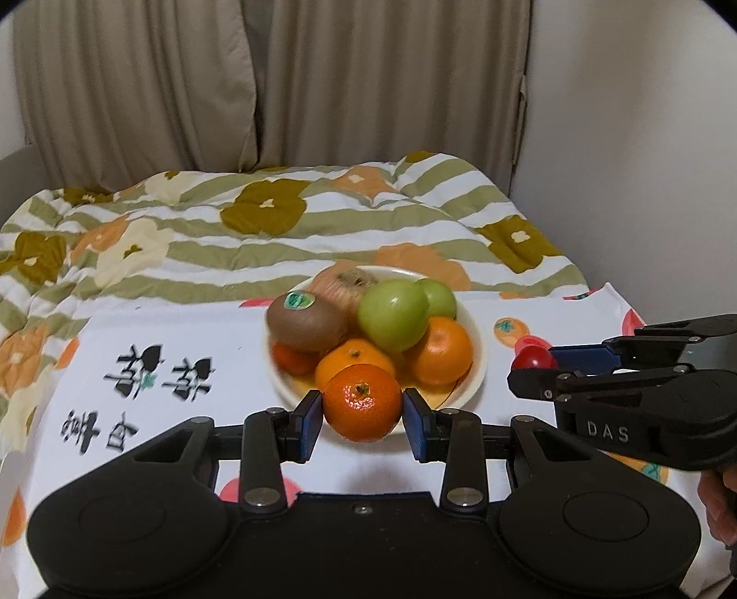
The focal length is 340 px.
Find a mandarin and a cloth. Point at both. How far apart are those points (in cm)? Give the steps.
Mandarin: pixel (362, 402), depth ≈ 14.0 cm
Cloth: pixel (152, 332), depth ≈ 33.8 cm
Difference across the image ≈ 23.9 cm
Depth difference = 33.8 - 14.0 = 19.8 cm
Distance = sqrt(difference across the image^2 + depth difference^2) = sqrt(23.9^2 + 19.8^2) = 31.0 cm
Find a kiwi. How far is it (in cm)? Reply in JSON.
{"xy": [306, 322], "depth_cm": 25.3}
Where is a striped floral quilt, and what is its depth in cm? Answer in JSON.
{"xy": [276, 221], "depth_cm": 85.6}
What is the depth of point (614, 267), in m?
0.801
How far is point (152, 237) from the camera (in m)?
0.807
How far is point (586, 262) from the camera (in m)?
0.929
